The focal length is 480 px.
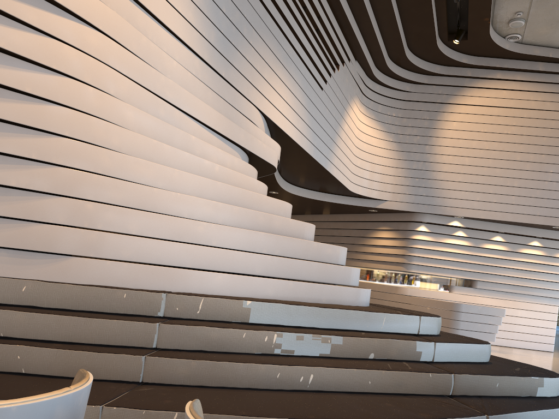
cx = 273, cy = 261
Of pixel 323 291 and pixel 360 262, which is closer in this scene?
pixel 323 291

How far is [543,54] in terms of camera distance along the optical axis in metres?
9.45

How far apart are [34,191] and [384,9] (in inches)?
273

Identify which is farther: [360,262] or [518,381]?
[360,262]

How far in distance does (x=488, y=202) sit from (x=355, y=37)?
14.5ft

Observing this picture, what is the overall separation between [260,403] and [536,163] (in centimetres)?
934

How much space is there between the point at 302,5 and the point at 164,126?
12.7 ft

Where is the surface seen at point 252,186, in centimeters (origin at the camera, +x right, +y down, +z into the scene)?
(-20, -70, 453)

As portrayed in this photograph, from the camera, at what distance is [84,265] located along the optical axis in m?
3.06

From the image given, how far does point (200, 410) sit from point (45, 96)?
2.33 metres

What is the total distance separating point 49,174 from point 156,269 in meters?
0.88

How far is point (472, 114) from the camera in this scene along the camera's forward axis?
10083 mm

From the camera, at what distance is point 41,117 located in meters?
2.84

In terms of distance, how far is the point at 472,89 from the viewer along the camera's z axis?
10026 millimetres

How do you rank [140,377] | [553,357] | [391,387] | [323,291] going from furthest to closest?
1. [553,357]
2. [323,291]
3. [391,387]
4. [140,377]

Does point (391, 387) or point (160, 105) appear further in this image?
point (160, 105)

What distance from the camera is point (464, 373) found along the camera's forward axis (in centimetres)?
361

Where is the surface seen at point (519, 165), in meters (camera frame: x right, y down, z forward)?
(5.04, -1.98, 9.87)

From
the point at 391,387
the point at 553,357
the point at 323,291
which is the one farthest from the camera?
the point at 553,357

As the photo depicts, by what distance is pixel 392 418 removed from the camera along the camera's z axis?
2818 mm

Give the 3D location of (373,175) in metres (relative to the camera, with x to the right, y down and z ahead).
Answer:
(2.10, -1.81, 10.12)

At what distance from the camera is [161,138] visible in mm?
3629

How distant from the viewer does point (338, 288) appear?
13.6 feet
